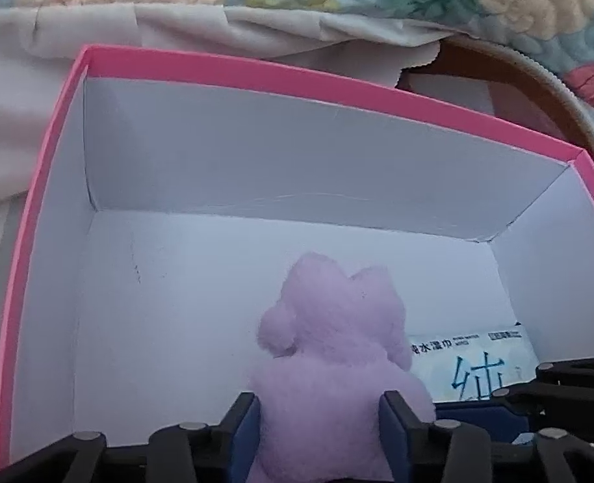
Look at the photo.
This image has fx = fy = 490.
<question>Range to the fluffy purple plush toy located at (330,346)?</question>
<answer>16.1 centimeters</answer>
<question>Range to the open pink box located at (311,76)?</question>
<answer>20.8 centimeters</answer>
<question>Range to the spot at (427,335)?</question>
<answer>25.6 centimeters</answer>
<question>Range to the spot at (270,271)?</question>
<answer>27.3 centimeters</answer>
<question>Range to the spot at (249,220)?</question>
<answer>28.8 centimeters</answer>
